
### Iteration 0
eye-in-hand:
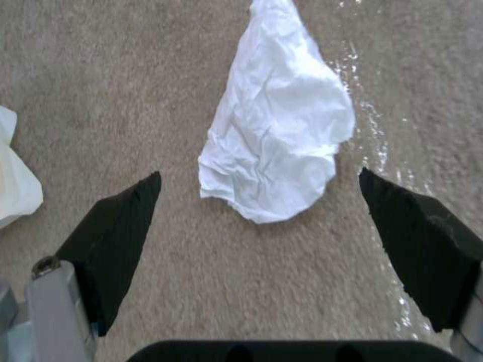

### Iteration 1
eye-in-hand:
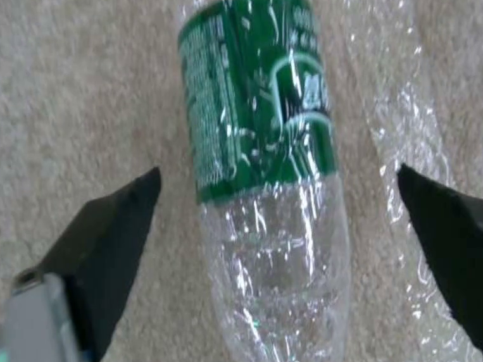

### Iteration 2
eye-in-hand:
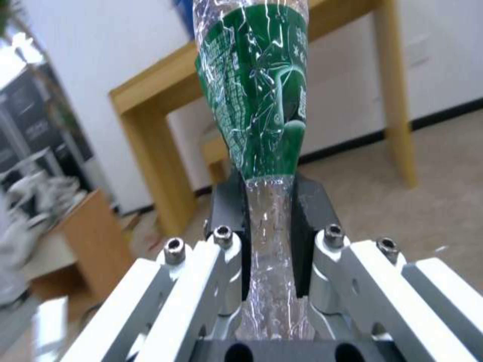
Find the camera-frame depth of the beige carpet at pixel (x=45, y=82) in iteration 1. The depth is 15.5 cm.
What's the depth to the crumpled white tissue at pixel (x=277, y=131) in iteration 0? Approximately 14.6 cm.
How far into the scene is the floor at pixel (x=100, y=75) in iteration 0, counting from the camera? It's roughly 18.7 cm from the lens.
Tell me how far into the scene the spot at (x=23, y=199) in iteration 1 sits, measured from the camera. Approximately 15.0 cm.
